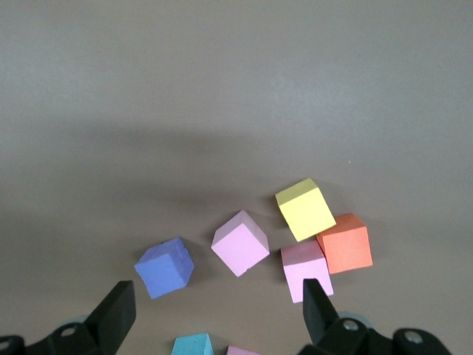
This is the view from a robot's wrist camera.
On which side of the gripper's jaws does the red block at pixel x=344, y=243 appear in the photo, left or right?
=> right
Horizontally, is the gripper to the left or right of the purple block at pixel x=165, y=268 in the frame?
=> right
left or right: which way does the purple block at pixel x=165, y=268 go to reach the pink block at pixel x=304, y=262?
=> right
